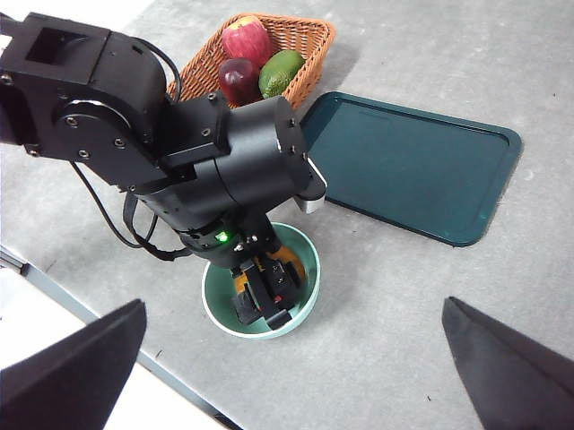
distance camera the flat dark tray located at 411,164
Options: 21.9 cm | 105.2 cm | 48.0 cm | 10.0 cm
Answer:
48.0 cm
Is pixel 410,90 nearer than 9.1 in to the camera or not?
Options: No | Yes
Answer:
No
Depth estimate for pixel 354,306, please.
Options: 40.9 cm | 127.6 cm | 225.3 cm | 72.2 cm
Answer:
40.9 cm
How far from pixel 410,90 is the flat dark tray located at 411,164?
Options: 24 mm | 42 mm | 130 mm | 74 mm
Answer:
130 mm
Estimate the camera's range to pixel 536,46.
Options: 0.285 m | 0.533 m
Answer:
0.533 m
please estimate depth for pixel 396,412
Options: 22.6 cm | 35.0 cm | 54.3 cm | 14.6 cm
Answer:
35.0 cm
